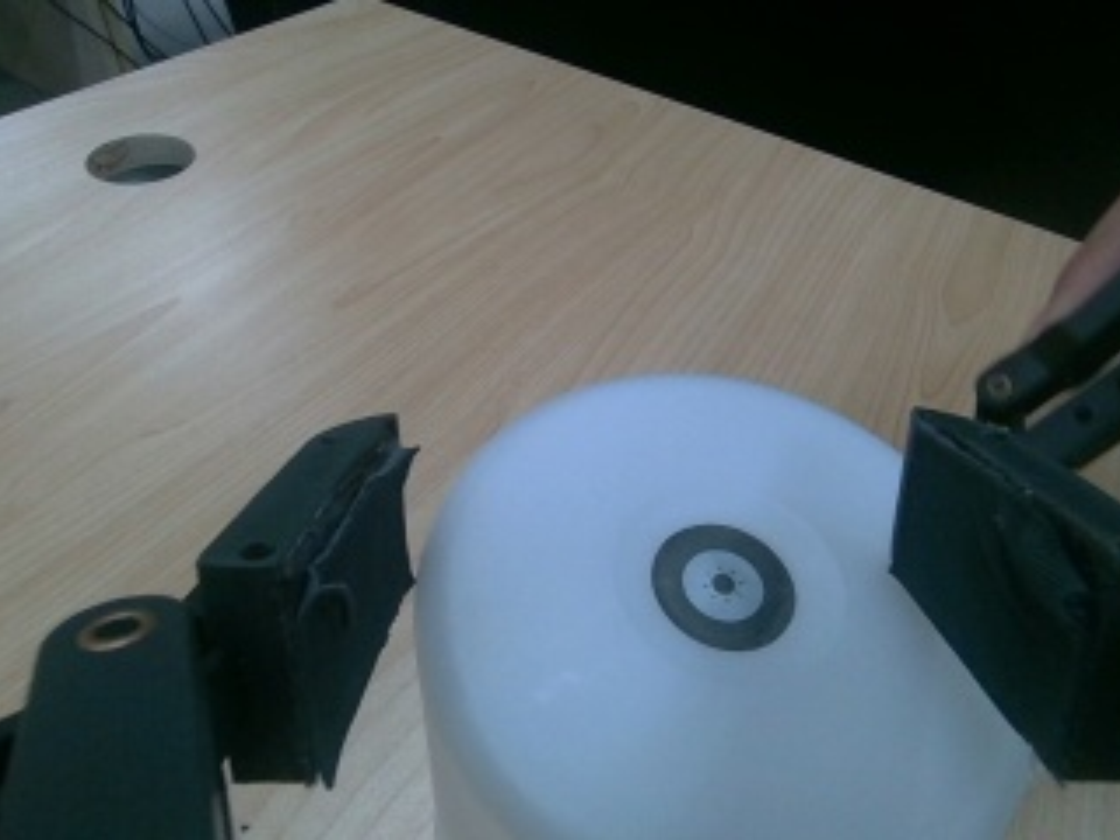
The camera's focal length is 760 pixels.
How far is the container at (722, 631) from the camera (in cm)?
9.2
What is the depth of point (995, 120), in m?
0.464
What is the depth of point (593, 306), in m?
0.327
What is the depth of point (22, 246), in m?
0.316
